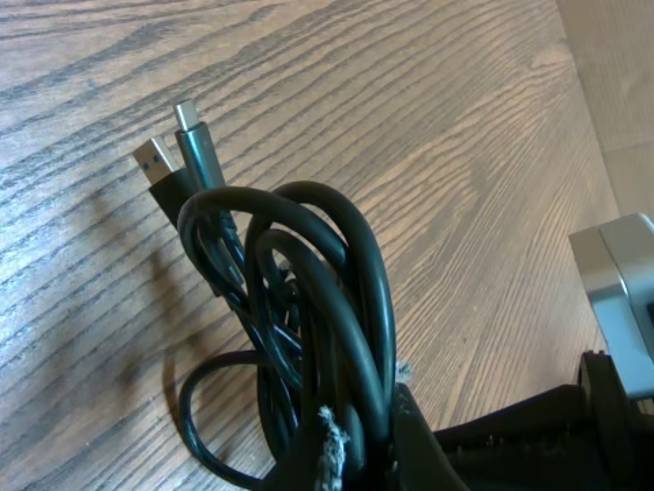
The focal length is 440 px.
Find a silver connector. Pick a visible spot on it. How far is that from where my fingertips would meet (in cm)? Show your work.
Where the fingertips would meet: at (370, 403), depth ≈ 9.5 cm
Silver connector: at (153, 156), depth ≈ 14.3 cm
Ahead = object depth − fingertip depth = 14.3 − 9.5 = 4.8 cm
Right of the fingertips ≈ -7.1 cm
Down from the fingertips ≈ -6.3 cm
Total distance = √(ahead² + right² + down²) = √(4.8² + (-7.1)² + (-6.3)²) = 10.6 cm
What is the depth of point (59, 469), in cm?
14.5
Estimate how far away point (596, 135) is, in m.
0.820
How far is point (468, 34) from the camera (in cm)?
45.0
